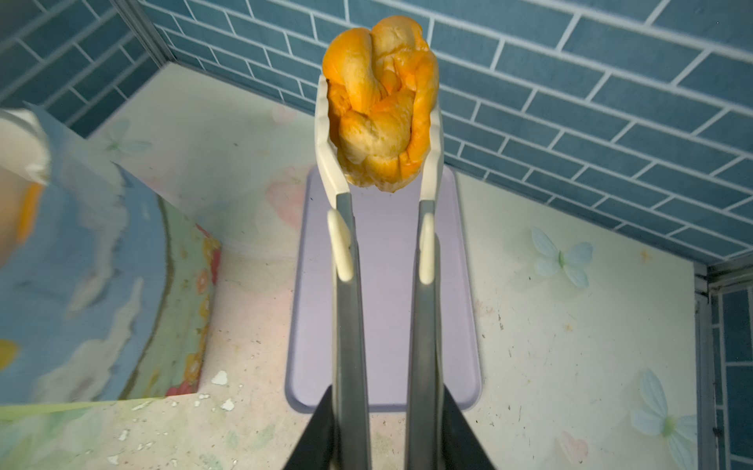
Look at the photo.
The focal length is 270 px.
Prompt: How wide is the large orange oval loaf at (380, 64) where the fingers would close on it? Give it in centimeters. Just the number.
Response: 5.1

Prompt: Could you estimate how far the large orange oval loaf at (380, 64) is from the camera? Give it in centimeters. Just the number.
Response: 12.8

